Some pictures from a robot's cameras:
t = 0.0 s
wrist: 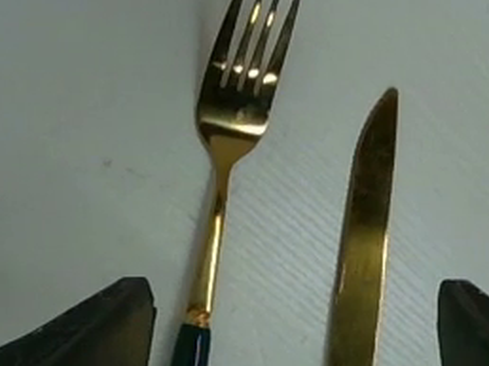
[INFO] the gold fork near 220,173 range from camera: 24.0 centimeters.
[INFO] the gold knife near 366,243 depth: 25.2 centimeters.
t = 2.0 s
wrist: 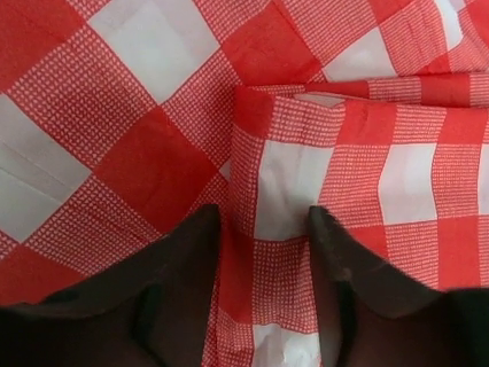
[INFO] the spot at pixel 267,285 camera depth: 14.3 centimeters.
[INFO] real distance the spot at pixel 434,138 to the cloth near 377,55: 3.9 centimeters.
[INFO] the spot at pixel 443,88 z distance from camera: 17.9 centimeters.
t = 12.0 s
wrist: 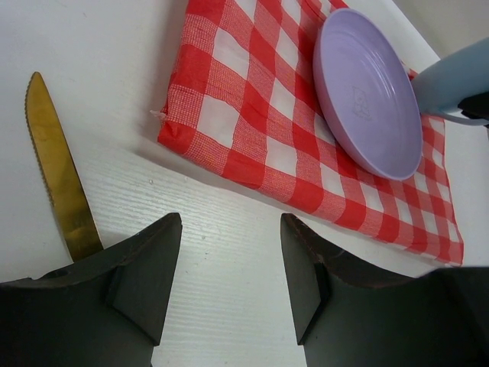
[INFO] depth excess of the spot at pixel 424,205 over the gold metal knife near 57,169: 22.3 centimeters.
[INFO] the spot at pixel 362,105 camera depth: 34.8 centimeters.
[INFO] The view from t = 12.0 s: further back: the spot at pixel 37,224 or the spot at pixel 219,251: The spot at pixel 219,251.
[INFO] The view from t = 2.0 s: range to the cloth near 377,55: 16.8 centimeters.
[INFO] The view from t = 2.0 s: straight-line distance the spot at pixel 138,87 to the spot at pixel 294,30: 5.7 centimeters.
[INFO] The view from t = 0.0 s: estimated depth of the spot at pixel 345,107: 25.4 centimeters.
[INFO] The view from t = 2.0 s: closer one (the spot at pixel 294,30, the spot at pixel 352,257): The spot at pixel 352,257.
